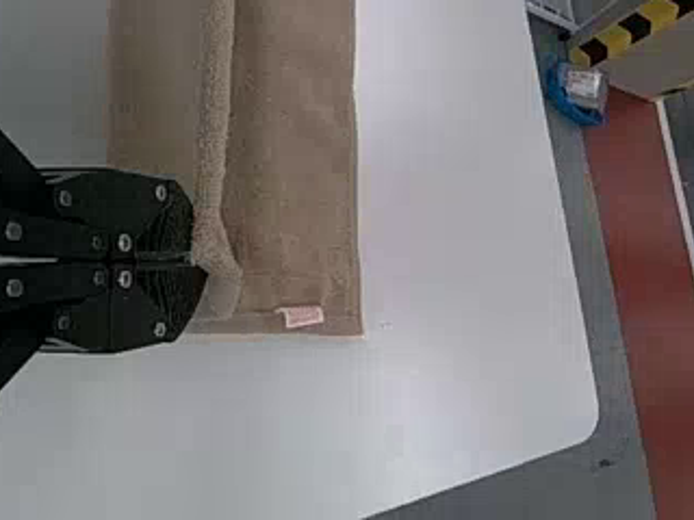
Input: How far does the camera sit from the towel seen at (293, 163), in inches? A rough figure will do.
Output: 13
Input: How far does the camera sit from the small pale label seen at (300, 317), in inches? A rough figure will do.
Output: 12
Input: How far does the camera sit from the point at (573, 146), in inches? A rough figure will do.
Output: 82
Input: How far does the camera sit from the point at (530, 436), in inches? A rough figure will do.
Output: 17
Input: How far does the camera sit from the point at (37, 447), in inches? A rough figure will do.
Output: 10
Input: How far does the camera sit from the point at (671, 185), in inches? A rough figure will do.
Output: 101
